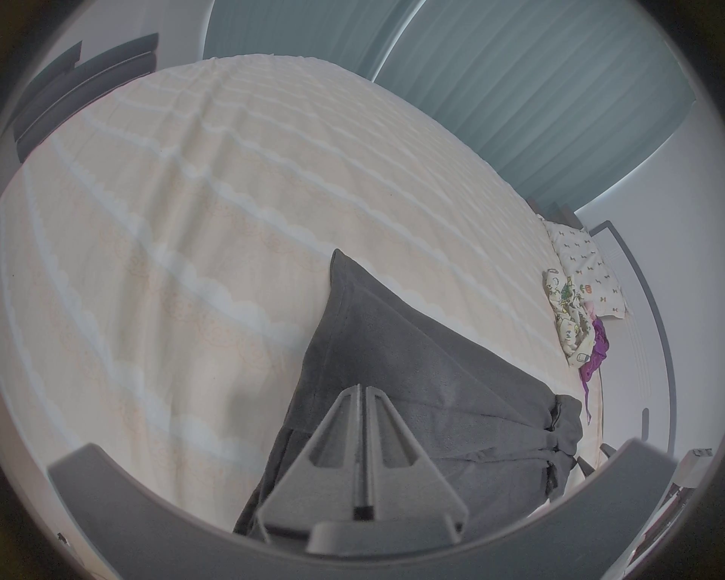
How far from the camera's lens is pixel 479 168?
63.5 centimetres

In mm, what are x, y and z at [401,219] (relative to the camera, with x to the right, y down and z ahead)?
(46, -83, 221)

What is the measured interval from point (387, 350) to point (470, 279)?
0.170m

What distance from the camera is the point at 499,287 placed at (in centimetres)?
27.2

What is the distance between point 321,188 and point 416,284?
13.6cm

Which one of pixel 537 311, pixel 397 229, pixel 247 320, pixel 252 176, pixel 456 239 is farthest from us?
pixel 537 311

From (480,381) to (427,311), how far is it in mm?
98

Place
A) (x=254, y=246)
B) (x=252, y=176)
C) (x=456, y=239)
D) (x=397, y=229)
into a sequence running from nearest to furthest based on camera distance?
(x=254, y=246) → (x=252, y=176) → (x=397, y=229) → (x=456, y=239)

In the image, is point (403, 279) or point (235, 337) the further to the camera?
point (403, 279)

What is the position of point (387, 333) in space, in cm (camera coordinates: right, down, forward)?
(1.9, 3.2, 14.2)

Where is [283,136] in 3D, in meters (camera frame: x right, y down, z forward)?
(-0.099, -0.195, 0.199)

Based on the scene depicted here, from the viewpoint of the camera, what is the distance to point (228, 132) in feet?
0.530

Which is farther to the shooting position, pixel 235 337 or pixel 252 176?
pixel 252 176

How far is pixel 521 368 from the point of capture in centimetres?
22.0

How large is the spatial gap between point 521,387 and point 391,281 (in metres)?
0.241

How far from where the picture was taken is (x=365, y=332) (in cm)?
13.5

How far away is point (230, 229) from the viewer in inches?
5.02

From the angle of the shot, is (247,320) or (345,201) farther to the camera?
(345,201)

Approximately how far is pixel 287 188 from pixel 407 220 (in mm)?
139

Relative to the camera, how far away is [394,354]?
138mm

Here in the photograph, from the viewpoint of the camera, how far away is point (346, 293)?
0.142 meters

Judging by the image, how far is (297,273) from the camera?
0.456 feet

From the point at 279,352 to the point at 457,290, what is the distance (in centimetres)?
19.5
